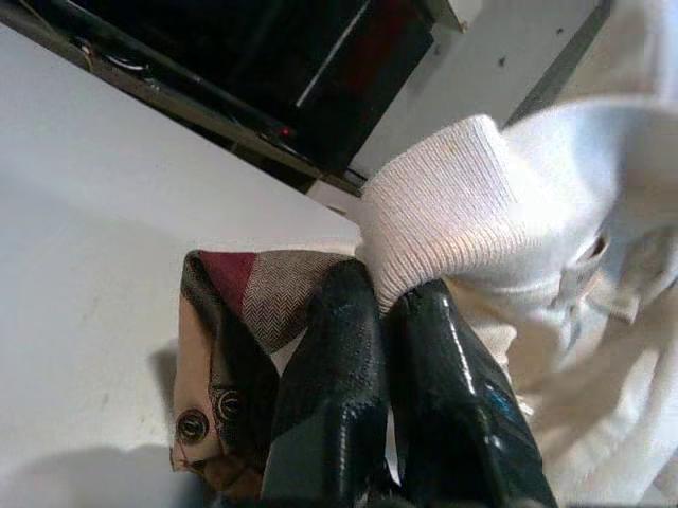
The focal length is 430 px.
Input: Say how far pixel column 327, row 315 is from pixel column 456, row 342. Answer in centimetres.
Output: around 2.0 cm
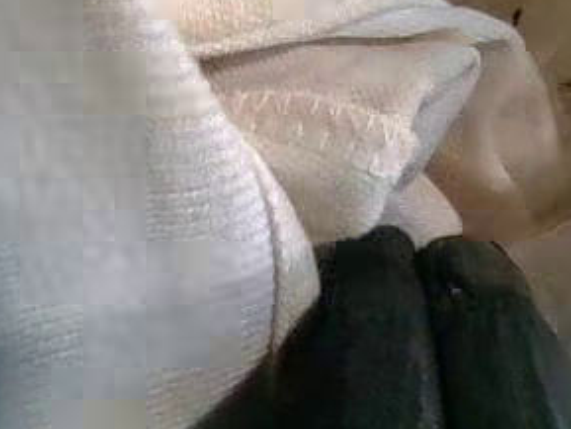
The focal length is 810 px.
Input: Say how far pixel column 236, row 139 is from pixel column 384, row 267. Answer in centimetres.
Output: around 2.0 cm
